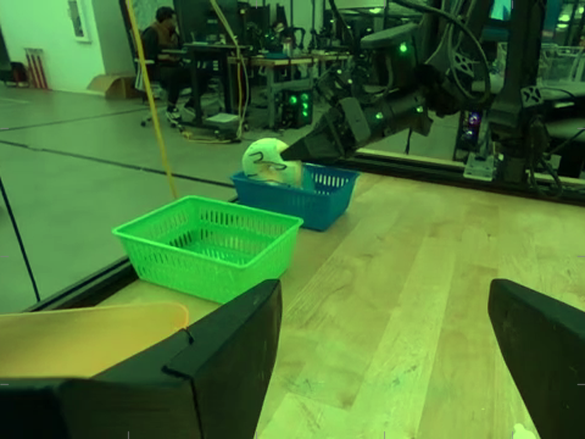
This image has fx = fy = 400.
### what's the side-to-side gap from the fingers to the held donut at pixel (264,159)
Approximately 12.2 cm left.

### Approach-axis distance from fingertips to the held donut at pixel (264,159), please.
42.4 cm along the approach axis.

